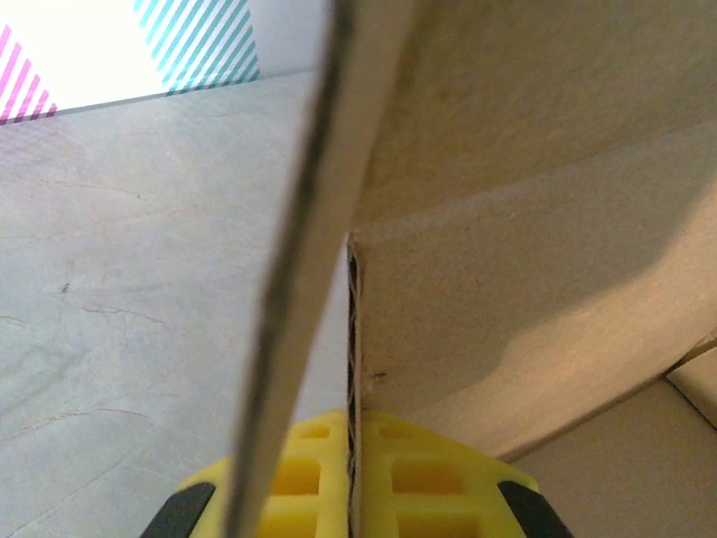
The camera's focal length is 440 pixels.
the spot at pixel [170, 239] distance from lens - 0.292 meters.
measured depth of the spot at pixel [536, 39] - 0.052 meters.
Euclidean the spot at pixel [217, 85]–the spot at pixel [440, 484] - 0.412 meters.
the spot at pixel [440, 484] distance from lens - 0.071 meters.
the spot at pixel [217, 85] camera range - 0.401 meters.
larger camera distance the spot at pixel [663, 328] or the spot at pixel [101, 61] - The spot at pixel [101, 61].
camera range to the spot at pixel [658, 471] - 0.209 meters.
